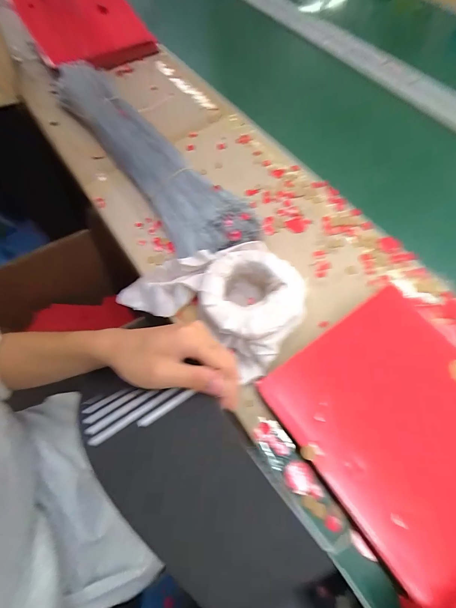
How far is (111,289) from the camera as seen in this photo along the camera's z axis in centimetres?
90.0

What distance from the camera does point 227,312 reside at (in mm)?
322

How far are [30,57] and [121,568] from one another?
39.85 inches

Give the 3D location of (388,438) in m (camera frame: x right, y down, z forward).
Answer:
(0.200, 0.168, 0.349)

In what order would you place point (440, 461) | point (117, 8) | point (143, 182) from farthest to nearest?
point (117, 8) > point (143, 182) > point (440, 461)

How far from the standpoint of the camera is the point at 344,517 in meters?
0.294

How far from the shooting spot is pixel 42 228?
101.1 cm

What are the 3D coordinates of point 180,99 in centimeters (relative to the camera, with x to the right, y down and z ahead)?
(-10.8, -46.5, 64.0)

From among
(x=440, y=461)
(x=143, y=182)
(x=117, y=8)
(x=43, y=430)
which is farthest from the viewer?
(x=117, y=8)

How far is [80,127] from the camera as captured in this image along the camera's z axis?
1.842 ft

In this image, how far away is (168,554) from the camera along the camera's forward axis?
0.240m

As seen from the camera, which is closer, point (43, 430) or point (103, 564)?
point (103, 564)

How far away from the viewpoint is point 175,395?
0.243m

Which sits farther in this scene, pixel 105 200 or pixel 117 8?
pixel 117 8

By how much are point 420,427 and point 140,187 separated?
1.742 ft

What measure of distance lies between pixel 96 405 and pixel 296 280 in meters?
0.253

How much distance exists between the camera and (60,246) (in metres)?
0.843

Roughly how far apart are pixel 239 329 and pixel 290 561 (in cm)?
20.8

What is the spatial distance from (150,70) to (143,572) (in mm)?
930

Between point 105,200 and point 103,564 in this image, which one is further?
point 105,200

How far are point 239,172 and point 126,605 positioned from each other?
0.661m

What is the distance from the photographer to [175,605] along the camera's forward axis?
0.945m

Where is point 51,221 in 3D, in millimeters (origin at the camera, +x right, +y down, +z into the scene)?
(-593, -277, 946)
